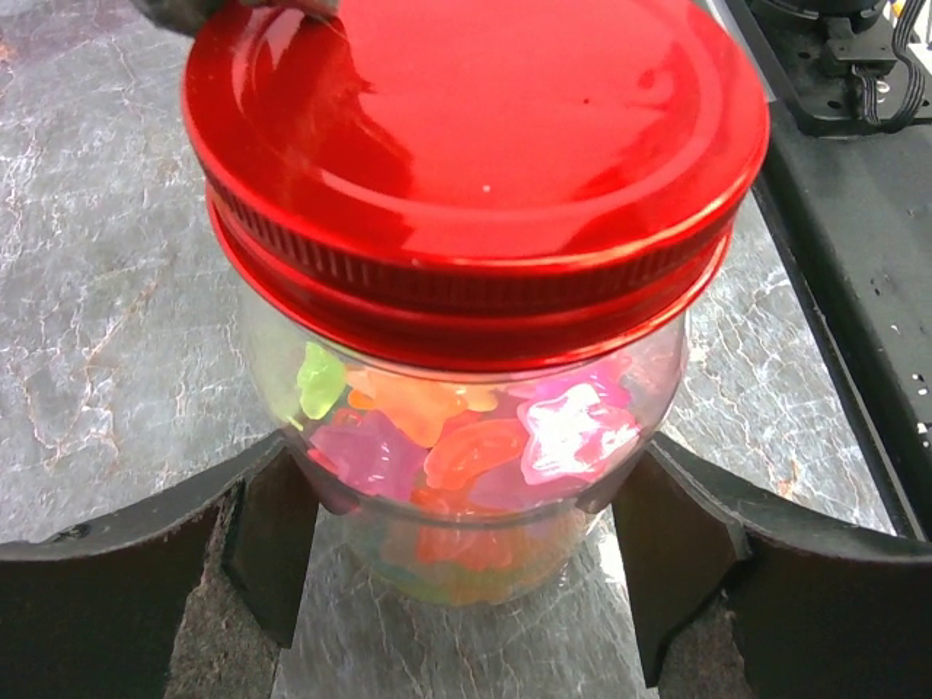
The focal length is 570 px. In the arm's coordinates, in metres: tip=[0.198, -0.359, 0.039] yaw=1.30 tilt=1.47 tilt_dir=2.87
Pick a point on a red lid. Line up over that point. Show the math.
Red lid: pixel (463, 185)
Spot straight below the gripper: (468, 422)
Gap right in the image ~ 0.006 m
Gap up in the image ~ -0.028 m, after correcting for the viewing angle (in raw pixels, the point is above the landing spot)
Image right, in the arm's axes = (cos(yaw), sin(yaw)) = (cos(1.30), sin(1.30)) = (0.267, 0.964)
Image up, in the arm's axes = (-sin(yaw), cos(yaw)) = (-0.964, 0.267)
Move = gap right * image right + gap up * image up = 0.006 * (0.267, 0.964) + (-0.028) * (-0.964, 0.267) = (0.029, -0.002) m
Target = tip + move = (0.198, -0.359) + (0.029, -0.002) = (0.227, -0.361) m
Length of the move = sqrt(0.029**2 + (-0.002)**2) = 0.029 m
Lined up to begin with (within 0.02 m)? 0.029 >= 0.02, so no
